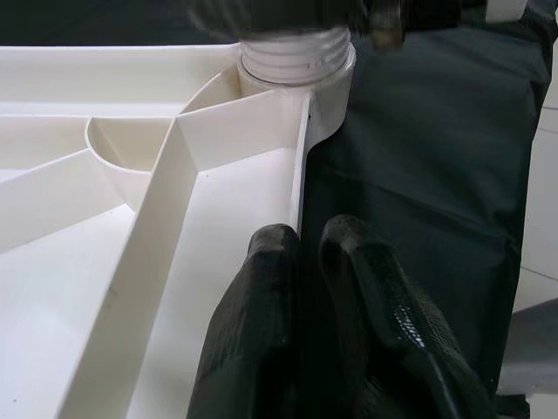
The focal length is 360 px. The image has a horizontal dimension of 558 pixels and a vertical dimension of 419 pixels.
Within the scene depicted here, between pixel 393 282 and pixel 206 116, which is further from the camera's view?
pixel 206 116

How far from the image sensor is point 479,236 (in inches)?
6.98

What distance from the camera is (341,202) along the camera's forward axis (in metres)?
0.198

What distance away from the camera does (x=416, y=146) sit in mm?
222

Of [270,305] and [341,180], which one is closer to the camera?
[270,305]

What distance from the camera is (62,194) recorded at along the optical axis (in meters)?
0.177

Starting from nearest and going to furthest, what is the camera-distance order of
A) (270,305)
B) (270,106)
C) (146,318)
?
(270,305), (146,318), (270,106)

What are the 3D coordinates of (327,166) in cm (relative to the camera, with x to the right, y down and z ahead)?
(2.8, -2.6, 21.6)

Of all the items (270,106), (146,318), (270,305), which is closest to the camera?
(270,305)

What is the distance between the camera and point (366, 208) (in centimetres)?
19.3

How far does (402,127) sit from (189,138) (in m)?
0.139

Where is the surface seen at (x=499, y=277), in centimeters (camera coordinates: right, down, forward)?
(10.1, 3.1, 16.2)

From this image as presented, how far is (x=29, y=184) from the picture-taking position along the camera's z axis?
0.172 meters

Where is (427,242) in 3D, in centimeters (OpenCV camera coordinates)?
(7.4, 1.6, 17.7)

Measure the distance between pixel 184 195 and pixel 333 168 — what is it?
0.089 m

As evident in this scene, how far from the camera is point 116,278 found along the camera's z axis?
0.123 meters

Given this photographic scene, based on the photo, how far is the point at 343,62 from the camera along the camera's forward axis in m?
0.192

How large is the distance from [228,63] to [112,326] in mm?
165

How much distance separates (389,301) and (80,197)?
173 millimetres

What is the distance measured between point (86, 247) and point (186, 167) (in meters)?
0.065

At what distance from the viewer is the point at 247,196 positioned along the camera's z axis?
0.603 ft

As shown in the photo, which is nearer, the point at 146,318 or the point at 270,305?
the point at 270,305

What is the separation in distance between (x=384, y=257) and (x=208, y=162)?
14.3 cm
